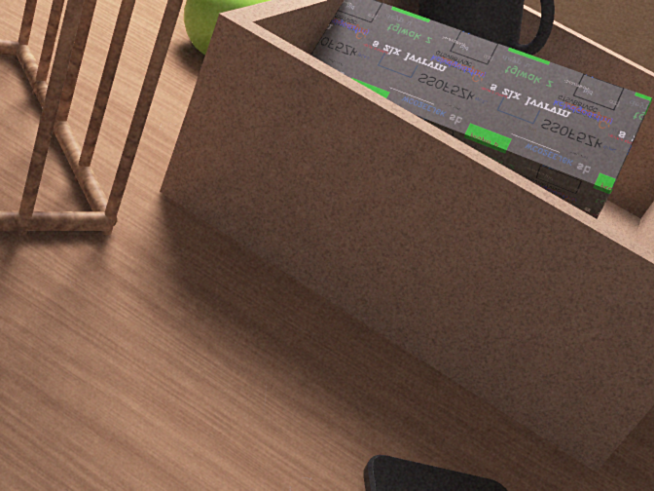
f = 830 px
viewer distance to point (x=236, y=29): 451 mm
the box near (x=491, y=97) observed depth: 539 mm
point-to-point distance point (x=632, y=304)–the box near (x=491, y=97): 179 mm
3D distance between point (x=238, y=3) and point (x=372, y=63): 161 mm
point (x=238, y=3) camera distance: 660 mm
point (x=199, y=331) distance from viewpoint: 424 mm
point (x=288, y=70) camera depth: 447 mm
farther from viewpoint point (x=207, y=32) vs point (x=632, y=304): point (x=207, y=32)
